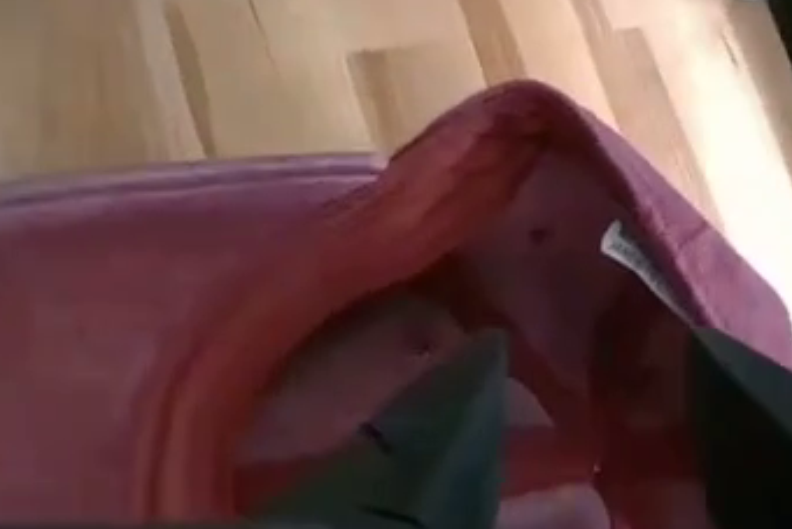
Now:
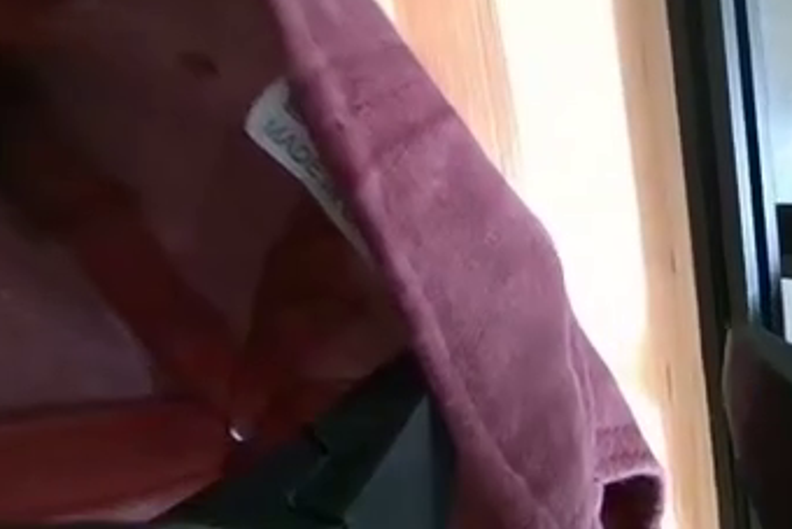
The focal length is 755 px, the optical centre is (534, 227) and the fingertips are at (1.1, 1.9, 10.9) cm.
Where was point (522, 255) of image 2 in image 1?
[761, 295]
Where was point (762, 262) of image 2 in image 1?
out of view
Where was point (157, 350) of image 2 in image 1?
[543, 401]
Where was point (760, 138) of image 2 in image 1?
out of view
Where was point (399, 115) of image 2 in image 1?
[685, 226]
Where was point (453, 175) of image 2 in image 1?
[716, 255]
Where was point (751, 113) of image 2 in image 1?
out of view
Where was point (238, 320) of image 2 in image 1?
[579, 383]
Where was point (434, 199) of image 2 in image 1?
[709, 266]
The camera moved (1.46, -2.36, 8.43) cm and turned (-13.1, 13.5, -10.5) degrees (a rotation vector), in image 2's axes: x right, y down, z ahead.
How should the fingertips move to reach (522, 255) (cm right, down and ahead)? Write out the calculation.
In image 1: (761, 295)
Lens distortion: small
Corrected for the turn = (761, 295) rotated by (13.1, -13.5, 10.5) degrees = (577, 145)
Shift in y = 145 − 255 = -110 px
Pixels from centre = 145 − 227 = -82 px
Depth = (focal length × move down − pixels from centre × move ahead) ÷ shift = (755 × (-2.36) − (-82) × 8.43) ÷ (-110) = (-1781.8 − (-691.26)) ÷ (-110) = -1090.54 ÷ (-110) = 9.9 cm
Right of the camera = (x − centre x) × depth ÷ focal length = (522 − 534) × 9.9 ÷ 755 = -0.2 cm
Down from the camera = (y − centre y) × depth ÷ focal length = (255 − 227) × 9.9 ÷ 755 = 0.4 cm
From the fingertips = (right, down, depth) − fingertips = (-0.2, 0.4, 9.9) − (1.1, 1.9, 10.9) = (-1.3, -1.5, -1.0) cm
Is that point where the fingertips would close? maybe
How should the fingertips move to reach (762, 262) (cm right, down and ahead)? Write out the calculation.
In image 1: out of view, so can't triangulate
Estimated depth ≈ 24.7 cm
Right of the camera = (x − centre x) × depth ÷ focal length = (762 − 534) × 24.7 ÷ 755 = 7.5 cm
Down from the camera = (y − centre y) × depth ÷ focal length = (262 − 227) × 24.7 ÷ 755 = 1.1 cm
From the fingertips = (right, down, depth) − fingertips = (7.5, 1.1, 24.7) − (1.1, 1.9, 10.9) = (6.4, -0.8, 13.8) cm
Is that point where the fingertips would close? no
